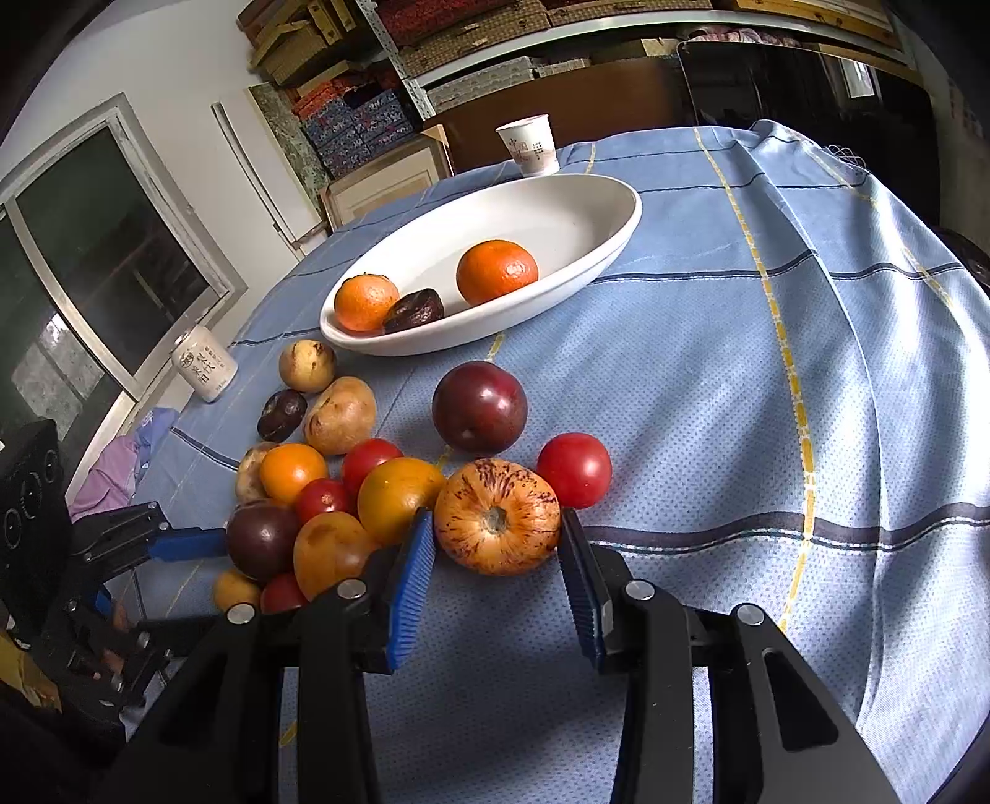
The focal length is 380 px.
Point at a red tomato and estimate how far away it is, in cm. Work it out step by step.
Pixel: (575, 469)
Endpoints: (554, 437), (600, 500)
Apparent size = sqrt((600 - 554)**2 + (500 - 437)**2) = 78 px
True size ~ 2.8 cm
Depth = focal length * true size / apparent size = 380 * 2.8 / 78 = 13.6 cm
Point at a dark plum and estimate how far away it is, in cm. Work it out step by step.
Pixel: (479, 406)
Endpoints: (439, 383), (519, 436)
Apparent size = sqrt((519 - 439)**2 + (436 - 383)**2) = 96 px
True size ~ 4.0 cm
Depth = focal length * true size / apparent size = 380 * 4.0 / 96 = 15.8 cm
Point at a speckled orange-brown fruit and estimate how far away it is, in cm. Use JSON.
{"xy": [497, 524], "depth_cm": 11.6}
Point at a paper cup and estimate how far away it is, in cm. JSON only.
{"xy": [528, 145], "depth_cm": 39.5}
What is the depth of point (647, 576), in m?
0.111
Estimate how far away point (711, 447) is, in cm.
13.0
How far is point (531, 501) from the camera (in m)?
0.115
